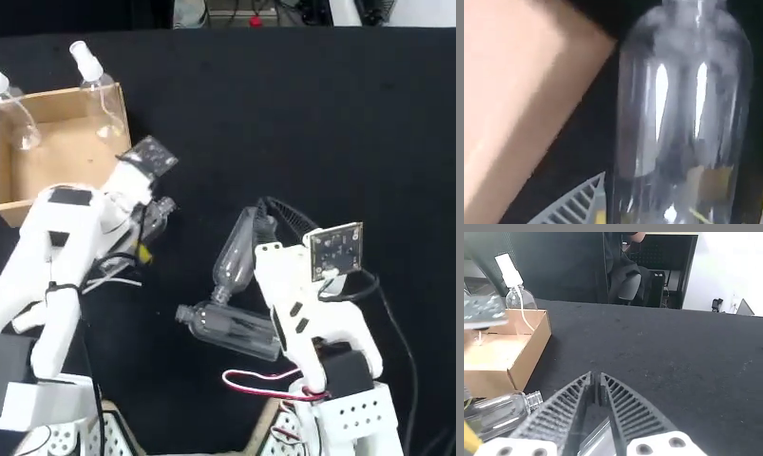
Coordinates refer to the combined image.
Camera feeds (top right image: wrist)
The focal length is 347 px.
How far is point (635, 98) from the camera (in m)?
0.139
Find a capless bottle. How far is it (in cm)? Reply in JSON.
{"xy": [679, 147], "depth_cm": 13.8}
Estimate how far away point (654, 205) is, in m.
0.141
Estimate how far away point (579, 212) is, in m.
0.132
